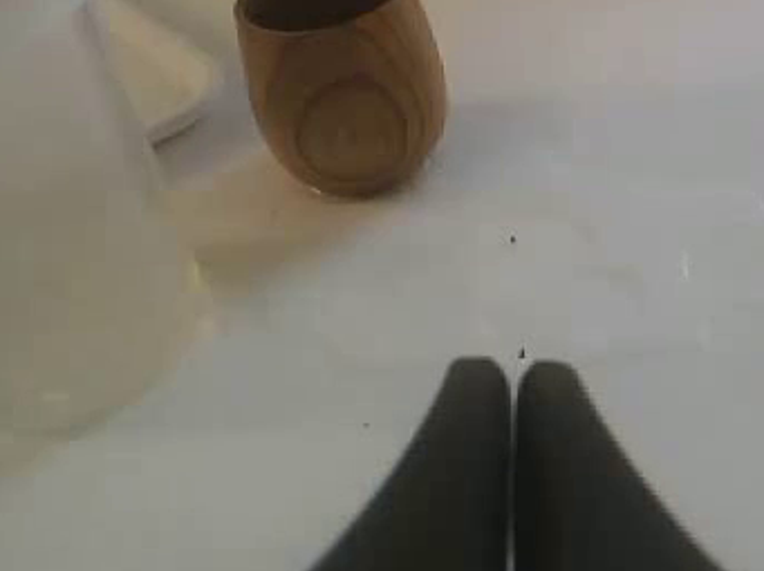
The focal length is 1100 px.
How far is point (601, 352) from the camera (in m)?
0.371
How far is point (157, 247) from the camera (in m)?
0.396
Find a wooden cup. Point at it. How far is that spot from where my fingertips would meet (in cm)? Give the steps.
Where the fingertips would meet: pixel (511, 483), depth ≈ 12.0 cm
Wooden cup: pixel (337, 41), depth ≈ 41.5 cm
Forward = object depth − fingertip depth = 41.5 − 12.0 = 29.5 cm
Right of the fingertips ≈ -6.2 cm
Down from the fingertips ≈ -8.3 cm
Straight-line distance = √(forward² + right² + down²) = √(29.5² + (-6.2)² + (-8.3)²) = 31.3 cm
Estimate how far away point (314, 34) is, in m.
0.412
